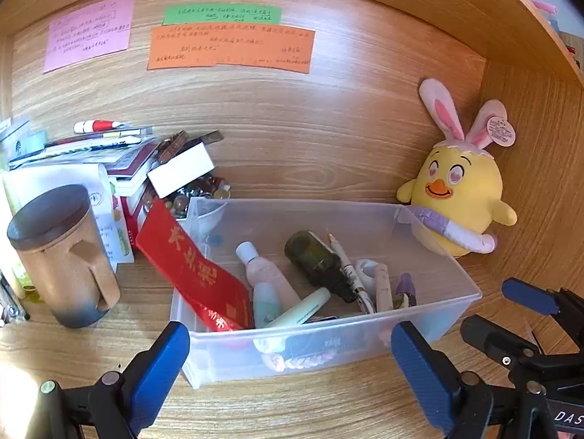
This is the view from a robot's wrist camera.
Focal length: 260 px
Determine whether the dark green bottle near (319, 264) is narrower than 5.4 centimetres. Yes
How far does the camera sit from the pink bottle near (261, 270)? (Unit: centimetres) Around 25.6 centimetres.
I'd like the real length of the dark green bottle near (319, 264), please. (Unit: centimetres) 9.1 centimetres or so.
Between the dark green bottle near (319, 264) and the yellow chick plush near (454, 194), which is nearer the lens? It's the dark green bottle.
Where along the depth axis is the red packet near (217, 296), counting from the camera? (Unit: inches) Depth: 7.0 inches.
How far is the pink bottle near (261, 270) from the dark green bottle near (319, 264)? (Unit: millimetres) I'd say 59 millimetres.
